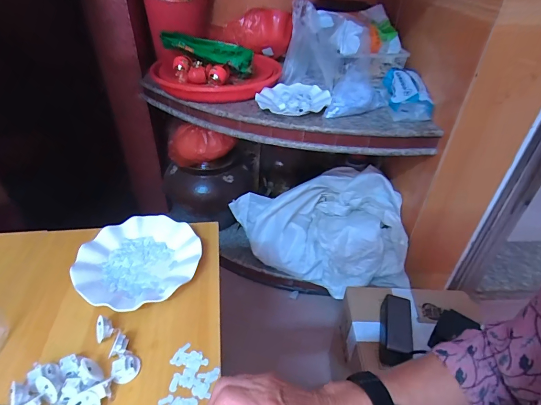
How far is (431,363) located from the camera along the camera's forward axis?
0.369 meters

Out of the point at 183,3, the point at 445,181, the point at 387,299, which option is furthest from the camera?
the point at 183,3

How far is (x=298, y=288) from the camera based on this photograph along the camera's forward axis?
44.10 inches

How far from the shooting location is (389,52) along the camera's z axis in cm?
87.2

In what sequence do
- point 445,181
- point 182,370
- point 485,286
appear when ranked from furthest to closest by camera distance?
1. point 485,286
2. point 445,181
3. point 182,370

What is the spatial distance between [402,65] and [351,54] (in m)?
0.159

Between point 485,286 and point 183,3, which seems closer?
point 183,3

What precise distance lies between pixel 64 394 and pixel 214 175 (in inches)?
31.10

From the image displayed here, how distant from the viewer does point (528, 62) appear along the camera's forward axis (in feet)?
2.127

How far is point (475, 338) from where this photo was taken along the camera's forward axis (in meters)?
0.370

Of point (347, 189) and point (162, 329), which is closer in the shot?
point (162, 329)

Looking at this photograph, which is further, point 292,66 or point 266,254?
point 266,254

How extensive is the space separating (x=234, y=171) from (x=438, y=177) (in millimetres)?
633

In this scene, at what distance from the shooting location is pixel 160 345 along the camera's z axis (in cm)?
43.1

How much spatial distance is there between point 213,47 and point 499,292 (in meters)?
1.186

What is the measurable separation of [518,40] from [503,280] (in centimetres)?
84.4

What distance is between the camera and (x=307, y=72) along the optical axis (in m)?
0.908

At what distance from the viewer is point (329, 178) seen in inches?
41.43

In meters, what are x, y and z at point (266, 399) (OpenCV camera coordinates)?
(-0.004, 0.180, 0.307)

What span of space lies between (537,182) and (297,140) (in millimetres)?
629

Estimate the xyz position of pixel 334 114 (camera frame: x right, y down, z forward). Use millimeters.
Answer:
(153, -211, 808)

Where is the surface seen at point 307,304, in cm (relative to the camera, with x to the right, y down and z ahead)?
(12.0, 32.7, 108.0)

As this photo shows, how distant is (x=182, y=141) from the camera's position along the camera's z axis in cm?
102.2
